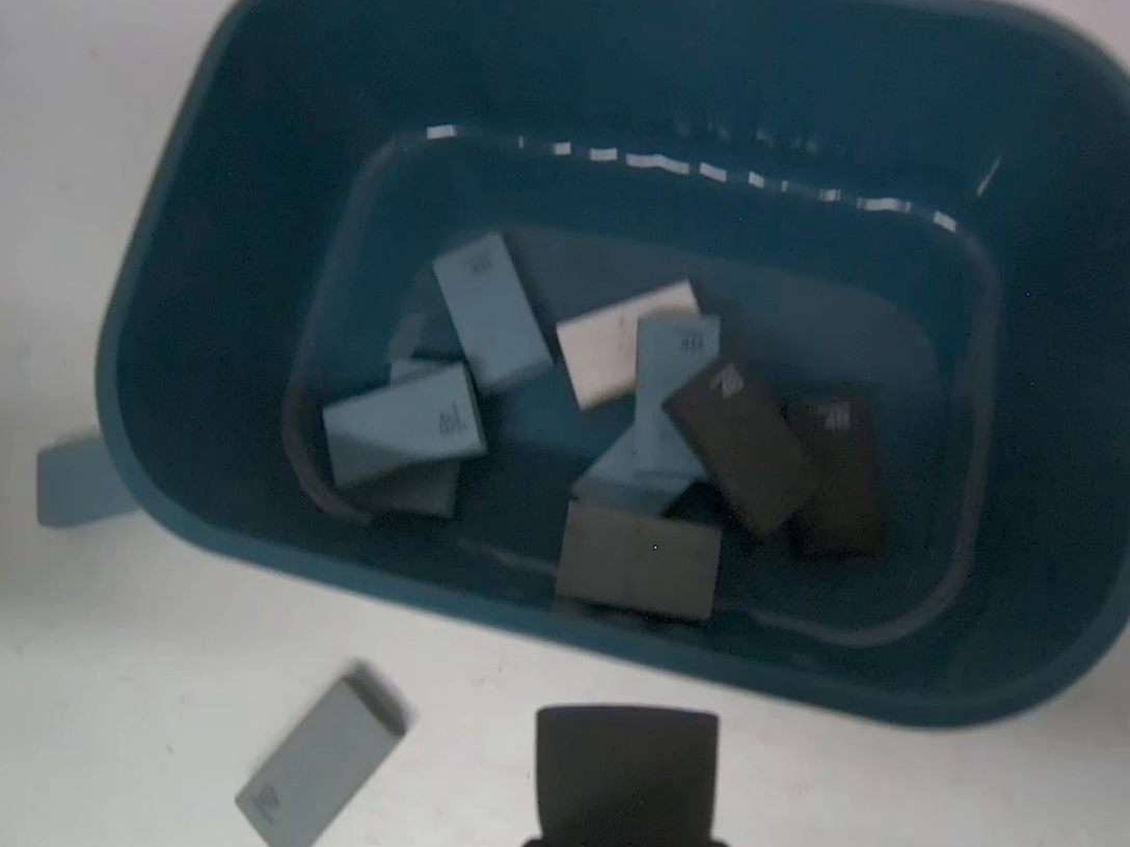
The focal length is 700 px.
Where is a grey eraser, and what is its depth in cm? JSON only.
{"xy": [348, 732], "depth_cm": 20.6}
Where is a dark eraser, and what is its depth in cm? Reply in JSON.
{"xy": [722, 412], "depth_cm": 19.0}
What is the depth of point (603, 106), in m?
0.228
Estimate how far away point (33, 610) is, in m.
0.229
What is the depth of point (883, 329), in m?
0.223
